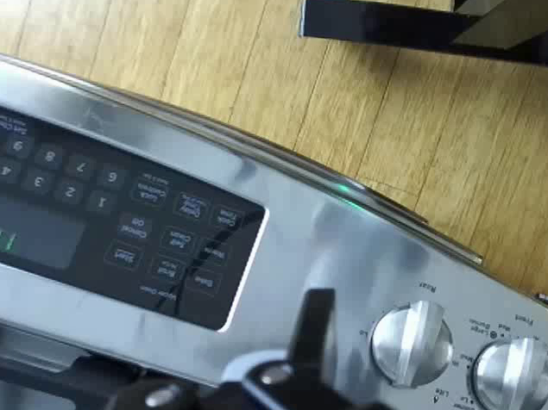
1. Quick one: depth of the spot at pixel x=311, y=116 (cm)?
About 127.6 centimeters
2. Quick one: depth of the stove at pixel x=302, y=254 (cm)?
About 39.3 centimeters
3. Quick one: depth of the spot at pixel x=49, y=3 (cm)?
About 130.9 centimeters
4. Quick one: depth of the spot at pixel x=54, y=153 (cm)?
About 40.6 centimeters
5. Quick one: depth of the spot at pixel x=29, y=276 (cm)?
About 39.1 centimeters
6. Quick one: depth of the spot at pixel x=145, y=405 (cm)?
About 10.8 centimeters
